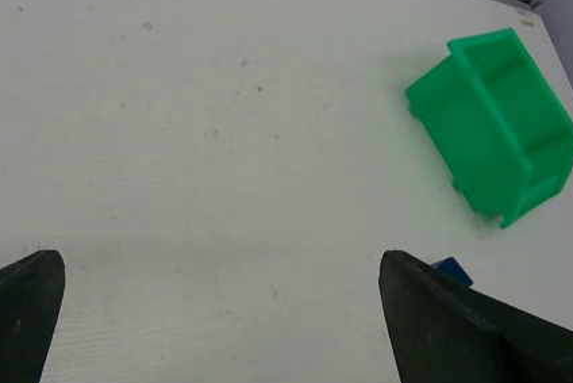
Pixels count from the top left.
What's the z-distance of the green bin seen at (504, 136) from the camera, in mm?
485
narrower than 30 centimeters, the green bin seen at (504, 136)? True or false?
true
